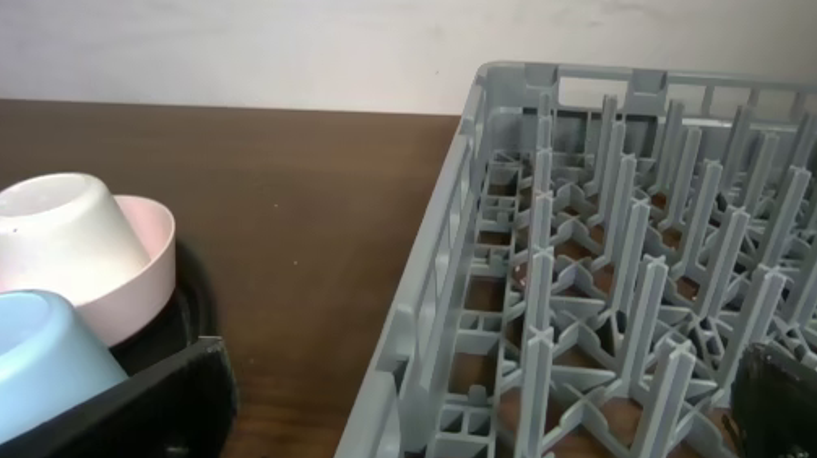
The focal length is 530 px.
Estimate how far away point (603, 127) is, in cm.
44.7
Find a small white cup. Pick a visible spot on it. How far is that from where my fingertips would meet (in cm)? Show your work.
Where the fingertips would meet: at (481, 368), depth ≈ 9.5 cm
Small white cup: at (62, 244), depth ≈ 27.7 cm
Ahead = object depth - fingertip depth = 27.7 - 9.5 = 18.2 cm
Right of the fingertips ≈ -22.3 cm
Down from the fingertips ≈ 0.2 cm
Total distance = sqrt(ahead^2 + right^2 + down^2) = sqrt(18.2^2 + (-22.3)^2 + 0.2^2) = 28.8 cm
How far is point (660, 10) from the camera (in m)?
0.56
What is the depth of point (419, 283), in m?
0.22
